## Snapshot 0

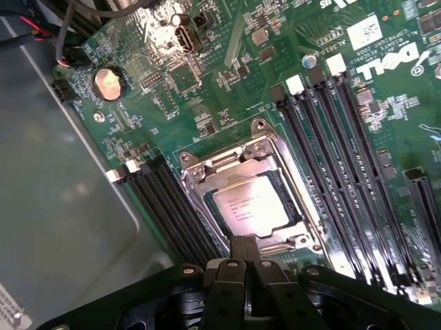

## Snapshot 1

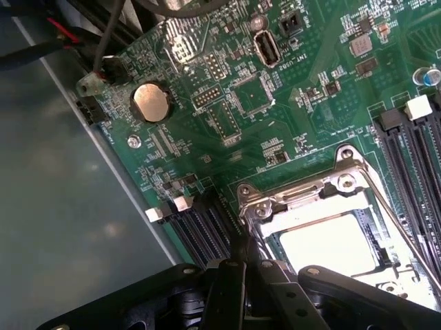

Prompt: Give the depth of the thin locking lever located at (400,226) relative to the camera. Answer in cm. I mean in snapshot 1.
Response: 13.0 cm

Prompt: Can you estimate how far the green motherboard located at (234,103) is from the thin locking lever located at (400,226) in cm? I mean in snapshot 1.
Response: 10.1 cm

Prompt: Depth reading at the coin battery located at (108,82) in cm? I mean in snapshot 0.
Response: 17.4 cm

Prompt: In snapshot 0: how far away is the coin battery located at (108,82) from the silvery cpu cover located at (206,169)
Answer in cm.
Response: 8.5 cm

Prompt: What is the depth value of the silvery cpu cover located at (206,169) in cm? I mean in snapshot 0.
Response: 18.0 cm

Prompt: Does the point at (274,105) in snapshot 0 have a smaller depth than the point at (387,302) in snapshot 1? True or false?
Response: false

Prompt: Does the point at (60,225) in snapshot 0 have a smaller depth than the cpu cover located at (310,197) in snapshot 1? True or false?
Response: false

